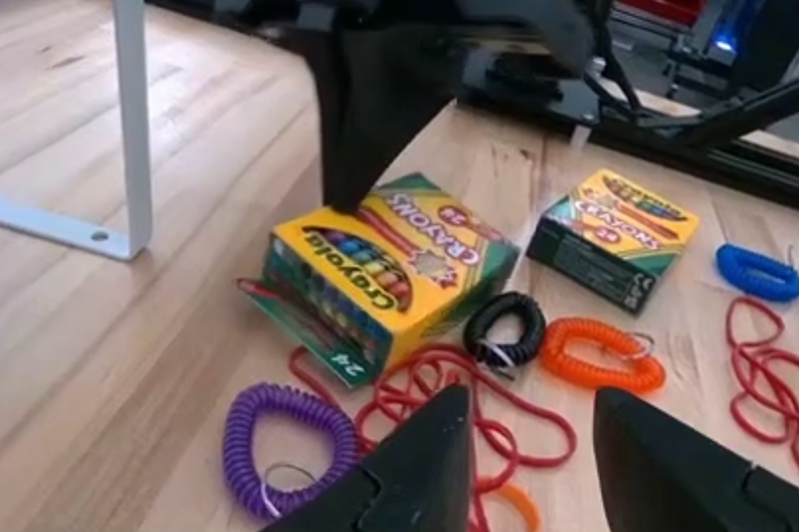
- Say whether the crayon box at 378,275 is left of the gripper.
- yes
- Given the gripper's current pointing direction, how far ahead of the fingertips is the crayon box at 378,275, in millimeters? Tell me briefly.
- 159 millimeters more.
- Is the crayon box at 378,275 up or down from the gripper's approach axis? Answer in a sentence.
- Move the gripper down.
